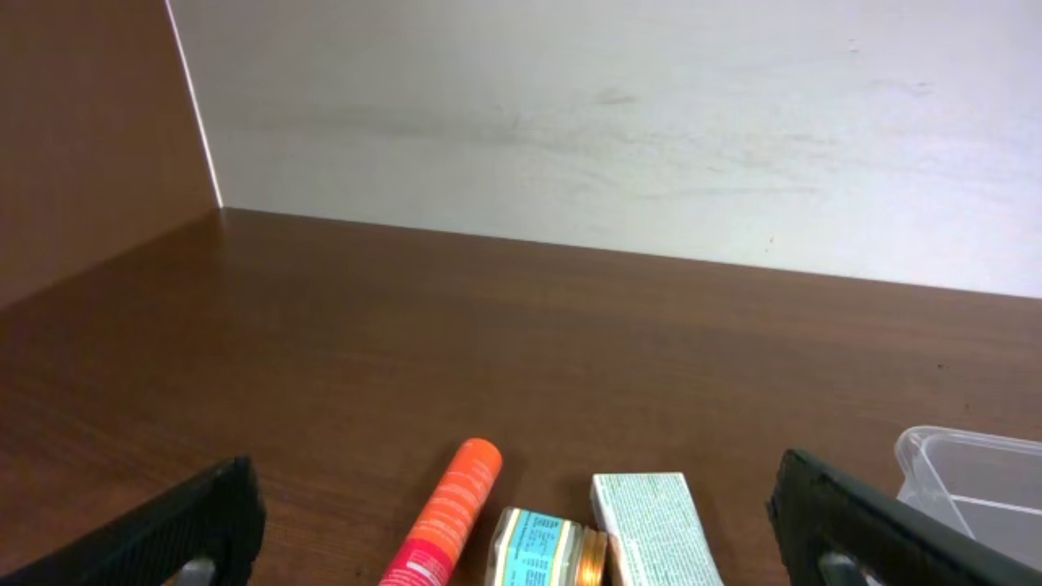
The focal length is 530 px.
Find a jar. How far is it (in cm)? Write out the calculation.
Location: (547, 552)
Edges: (490, 546), (606, 546)
Apparent span = 606 - 490 = 116 px
True span: about 5.4 cm
Distance = focal length * true span / apparent span = 530 * 5.4 / 116 = 24.7 cm
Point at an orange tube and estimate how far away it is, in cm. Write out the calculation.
Location: (432, 547)
Edges: (425, 508), (468, 534)
Apparent span = sqrt((468 - 425)^2 + (534 - 508)^2) = 50 px
True span: about 2.5 cm
Distance = focal length * true span / apparent span = 530 * 2.5 / 50 = 26.5 cm
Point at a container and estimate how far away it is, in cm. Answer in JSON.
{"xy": [971, 471], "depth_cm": 27.7}
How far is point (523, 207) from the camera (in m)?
0.629
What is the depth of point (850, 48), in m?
0.487
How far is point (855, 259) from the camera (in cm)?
57.4
